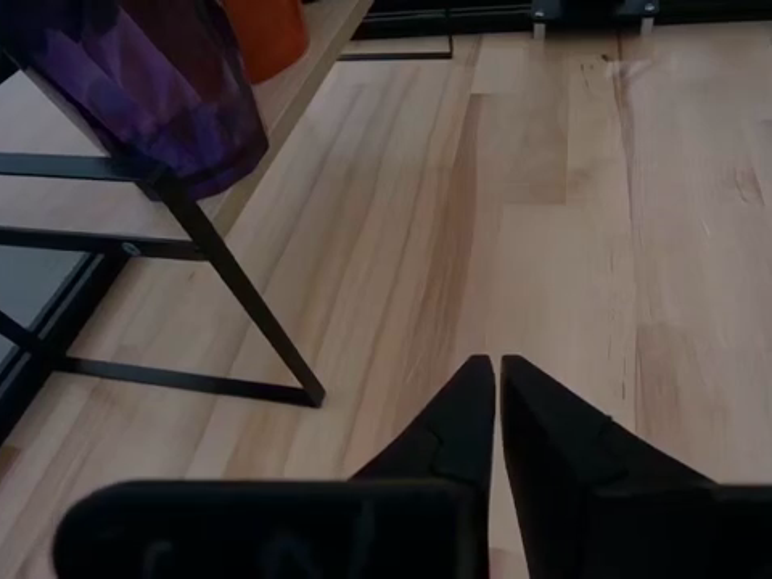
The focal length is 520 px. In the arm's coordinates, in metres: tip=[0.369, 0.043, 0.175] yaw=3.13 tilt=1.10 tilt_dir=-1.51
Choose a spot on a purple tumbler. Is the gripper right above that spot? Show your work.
Purple tumbler: at (135, 58)
Spot straight below the gripper: below the image
Gap right in the image ≈ -0.115 m
Gap up in the image ≈ 0.118 m
Image right, in the arm's axes = (cos(yaw), sin(yaw)) = (cos(3.13), sin(3.13)) = (-1.000, 0.012)
Image up, in the arm's axes = (-sin(yaw), cos(yaw)) = (-0.012, -1.000)
Move = gap right × image right + gap up × image up = -0.115 × (-1.000, 0.012) + 0.118 × (-0.012, -1.000) = (0.114, -0.119) m
Target = tip + move = (0.369, 0.043) + (0.114, -0.119) = (0.483, -0.076) m
Length of the move = √(0.114² + (-0.119)²) = 0.165 m
Lined up (within 0.02 m)? 0.165 ≥ 0.02, so no
